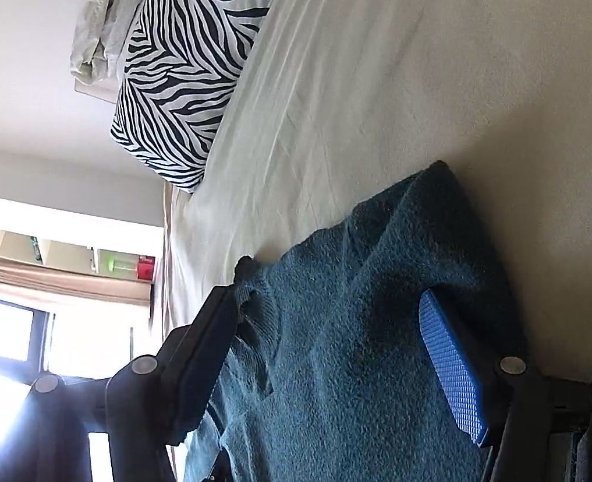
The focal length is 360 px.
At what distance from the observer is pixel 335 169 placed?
20.5 centimetres

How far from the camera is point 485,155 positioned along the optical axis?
0.110m

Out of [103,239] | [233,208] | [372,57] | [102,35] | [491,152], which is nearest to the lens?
[491,152]

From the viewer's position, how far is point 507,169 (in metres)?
0.101

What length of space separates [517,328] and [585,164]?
52mm

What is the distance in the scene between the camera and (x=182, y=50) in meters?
0.536

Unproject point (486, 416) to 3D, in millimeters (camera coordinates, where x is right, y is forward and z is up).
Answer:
(39, 62, -39)

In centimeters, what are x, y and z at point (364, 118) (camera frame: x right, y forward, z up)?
(3.6, 18.1, 6.4)

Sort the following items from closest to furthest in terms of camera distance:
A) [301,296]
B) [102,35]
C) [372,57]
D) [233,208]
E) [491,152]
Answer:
[491,152] < [372,57] < [301,296] < [233,208] < [102,35]

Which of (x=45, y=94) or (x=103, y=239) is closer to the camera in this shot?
(x=45, y=94)

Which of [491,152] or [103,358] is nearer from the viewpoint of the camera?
[491,152]

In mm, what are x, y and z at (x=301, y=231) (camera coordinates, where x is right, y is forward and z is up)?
(4, 239, 7)

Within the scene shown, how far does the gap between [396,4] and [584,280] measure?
159mm

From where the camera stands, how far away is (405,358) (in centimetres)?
13.2

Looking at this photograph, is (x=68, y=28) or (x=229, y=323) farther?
(x=68, y=28)

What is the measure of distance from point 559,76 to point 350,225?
0.367 feet

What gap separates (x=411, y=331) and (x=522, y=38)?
116 millimetres

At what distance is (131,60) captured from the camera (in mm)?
598

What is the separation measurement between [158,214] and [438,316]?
230.6cm

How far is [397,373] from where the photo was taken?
133mm

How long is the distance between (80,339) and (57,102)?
1.785m

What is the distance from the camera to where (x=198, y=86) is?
57.1 centimetres

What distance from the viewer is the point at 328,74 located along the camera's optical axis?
221mm
